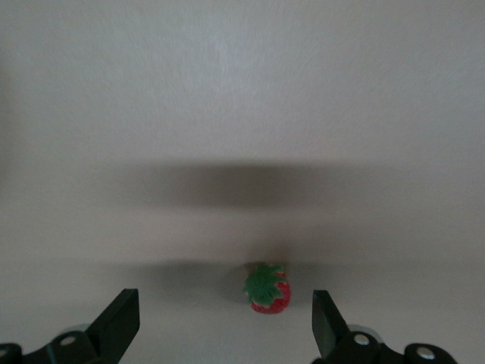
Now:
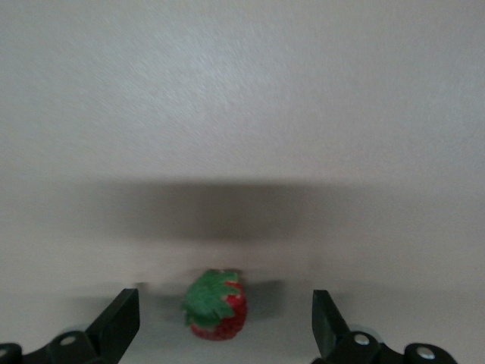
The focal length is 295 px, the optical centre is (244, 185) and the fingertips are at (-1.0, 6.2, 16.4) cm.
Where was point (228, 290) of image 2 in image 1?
[278, 278]
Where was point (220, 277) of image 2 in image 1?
[271, 269]
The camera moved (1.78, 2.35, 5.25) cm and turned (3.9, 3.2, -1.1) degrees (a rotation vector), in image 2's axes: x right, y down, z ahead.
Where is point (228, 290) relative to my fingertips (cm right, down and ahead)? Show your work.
Same point in image 1: (278, 278)
Lens distortion: small
Corrected for the turn = (278, 278) rotated by (-3.9, -3.2, 1.1) degrees = (260, 301)
Parallax in x = 260 − 228 = 32 px
Pixels from centre = 260 − 244 = 16 px
Depth = (focal length × move right − pixels from centre × move ahead) ÷ parallax = (295 × 1.78 − 16 × 5.25) ÷ 32 = (525.1 − 84) ÷ 32 = 441.1 ÷ 32 = 13.8 cm
Right of the camera = (x − centre x) × depth ÷ focal length = (228 − 244) × 13.8 ÷ 295 = -0.7 cm
Down from the camera = (y − centre y) × depth ÷ focal length = (290 − 185) × 13.8 ÷ 295 = 4.9 cm
Offset = (right, down, depth) − fingertips = (-0.7, 4.9, 13.8) − (-1.0, 6.2, 16.4) = (0.3, -1.3, -2.6) cm
Is that point where the fingertips would close? maybe
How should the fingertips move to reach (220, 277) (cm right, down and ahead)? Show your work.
Same point in image 1: (271, 269)
Lens distortion: small
Corrected for the turn = (271, 269) rotated by (-3.9, -3.2, 1.1) degrees = (253, 291)
Parallax in x = 253 − 220 = 33 px
Pixels from centre = 253 − 244 = 9 px
Depth = (focal length × move right − pixels from centre × move ahead) ÷ parallax = (295 × 1.78 − 9 × 5.25) ÷ 33 = (525.1 − 47.25) ÷ 33 = 477.85 ÷ 33 = 14.5 cm
Right of the camera = (x − centre x) × depth ÷ focal length = (220 − 244) × 14.5 ÷ 295 = -1.2 cm
Down from the camera = (y − centre y) × depth ÷ focal length = (277 − 185) × 14.5 ÷ 295 = 4.5 cm
Offset = (right, down, depth) − fingertips = (-1.2, 4.5, 14.5) − (-1.0, 6.2, 16.4) = (-0.2, -1.7, -1.9) cm
Is that point where the fingertips would close? no
